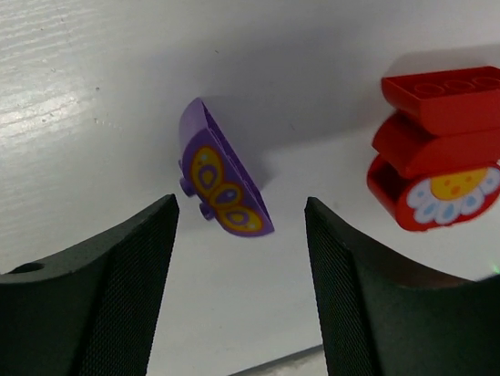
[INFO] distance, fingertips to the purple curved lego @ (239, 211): 0.6 centimeters.
